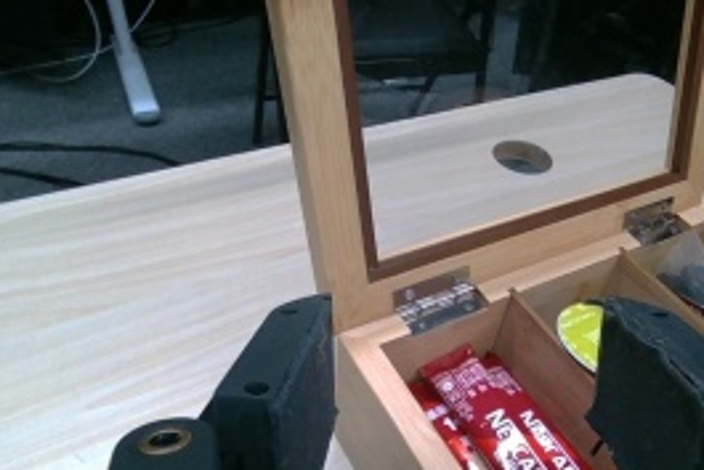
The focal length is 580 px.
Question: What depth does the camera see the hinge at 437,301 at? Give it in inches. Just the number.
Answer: 10

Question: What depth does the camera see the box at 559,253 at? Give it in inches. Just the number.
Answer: 11

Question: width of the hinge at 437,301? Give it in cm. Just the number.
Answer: 2

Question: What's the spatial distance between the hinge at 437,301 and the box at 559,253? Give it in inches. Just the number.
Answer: 3

